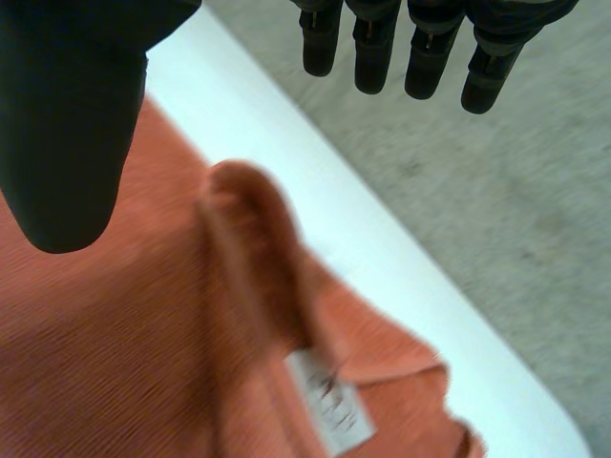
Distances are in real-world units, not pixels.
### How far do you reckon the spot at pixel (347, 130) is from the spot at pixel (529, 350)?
438 millimetres

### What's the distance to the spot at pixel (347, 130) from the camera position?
616 millimetres

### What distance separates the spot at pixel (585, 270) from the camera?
504 millimetres

